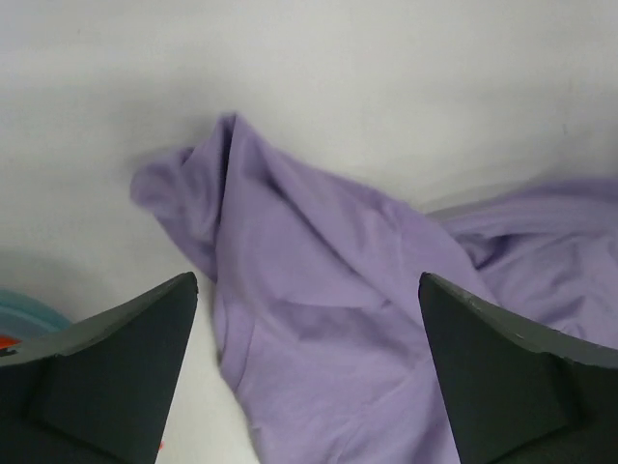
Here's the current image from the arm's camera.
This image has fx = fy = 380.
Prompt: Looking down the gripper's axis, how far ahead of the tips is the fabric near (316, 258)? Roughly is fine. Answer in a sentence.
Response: Depth-wise, along the approach, the fabric near (316, 258) lies in front of the fingers by 9cm.

